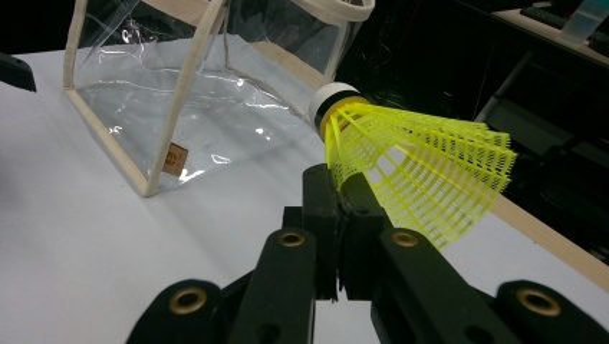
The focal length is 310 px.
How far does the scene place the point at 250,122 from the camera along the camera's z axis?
41.7 centimetres

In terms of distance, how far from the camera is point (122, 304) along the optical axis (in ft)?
0.737

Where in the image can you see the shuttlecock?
[418, 172]

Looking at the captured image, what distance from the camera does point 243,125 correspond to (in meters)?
0.410

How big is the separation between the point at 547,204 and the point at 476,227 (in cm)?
74.6

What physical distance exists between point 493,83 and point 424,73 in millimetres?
368

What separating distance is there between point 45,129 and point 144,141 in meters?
0.097

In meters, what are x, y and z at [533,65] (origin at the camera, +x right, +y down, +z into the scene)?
(0.945, -0.439, 1.274)

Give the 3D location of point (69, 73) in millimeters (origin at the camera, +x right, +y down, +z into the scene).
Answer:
(-273, -114, 361)

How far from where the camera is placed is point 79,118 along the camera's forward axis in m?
0.349

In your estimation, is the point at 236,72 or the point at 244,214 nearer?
the point at 244,214

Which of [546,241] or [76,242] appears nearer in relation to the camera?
[76,242]

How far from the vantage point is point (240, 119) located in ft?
1.368

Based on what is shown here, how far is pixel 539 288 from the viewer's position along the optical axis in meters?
0.058

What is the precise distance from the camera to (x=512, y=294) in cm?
5.7

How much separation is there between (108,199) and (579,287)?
0.497 meters

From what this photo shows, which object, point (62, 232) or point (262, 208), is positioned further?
point (262, 208)

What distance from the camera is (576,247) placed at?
1.318 ft
